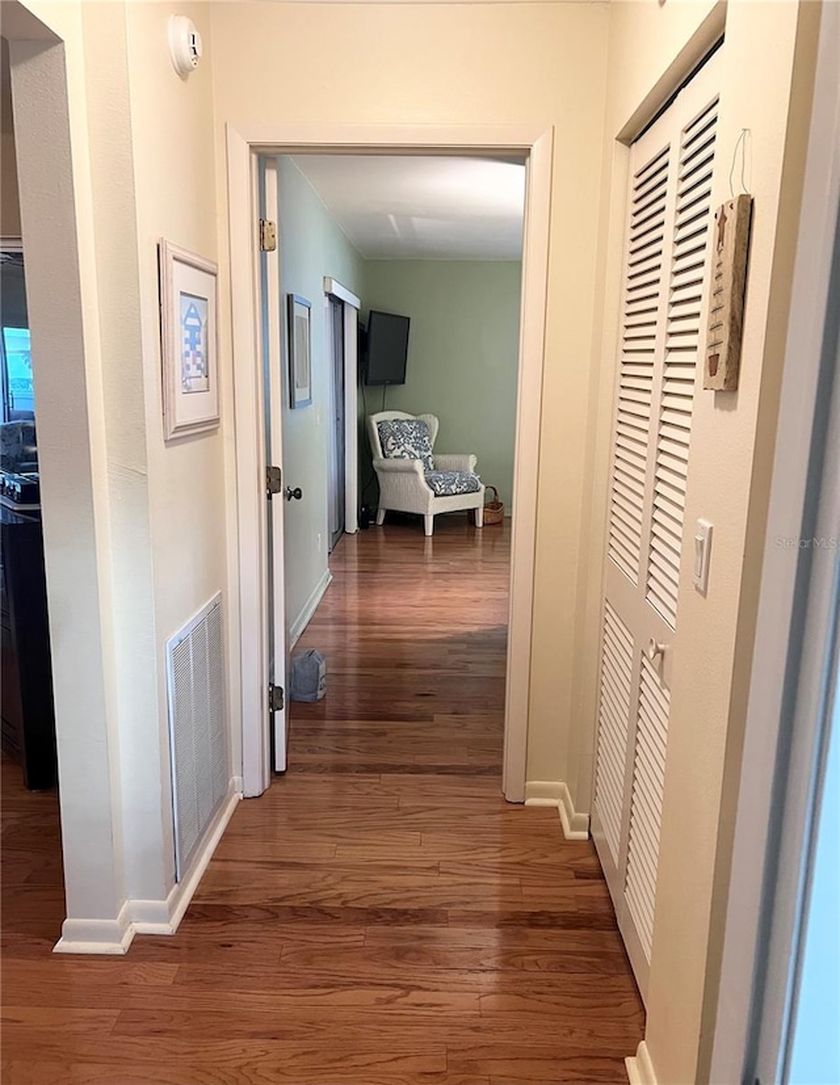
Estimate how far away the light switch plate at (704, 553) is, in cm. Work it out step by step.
Edge pixels: (704, 520), (699, 593)
Real size ≈ 12.0 cm
Size in pixels = sqrt((704 - 699)^2 + (593 - 520)^2) = 73 px
Focal length ≈ 820 px
Distance from the camera = focal length * real size / size in pixels = 820 * 12.0 / 73 = 134.8 cm
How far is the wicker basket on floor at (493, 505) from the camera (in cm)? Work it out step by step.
Edge pixels: (493, 486), (493, 525)
Real size ≈ 36.6 cm
Size in pixels = 525 - 486 = 39 px
Distance from the camera = focal length * real size / size in pixels = 820 * 36.6 / 39 = 769.5 cm
